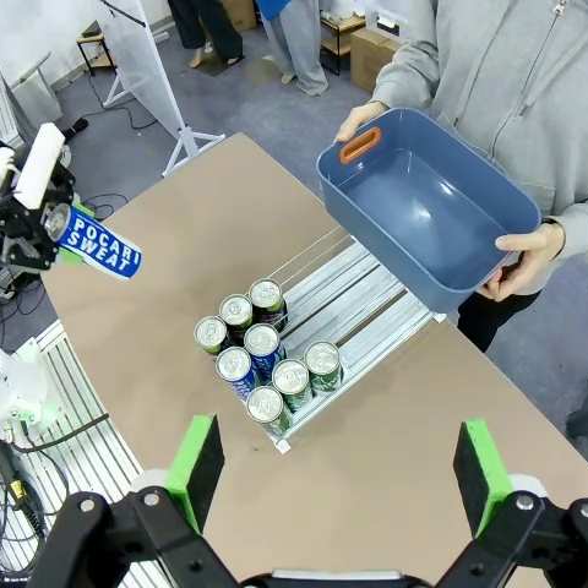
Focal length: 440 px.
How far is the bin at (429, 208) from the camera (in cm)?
63.0
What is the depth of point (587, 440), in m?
1.552
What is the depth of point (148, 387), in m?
0.753
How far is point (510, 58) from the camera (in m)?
0.498
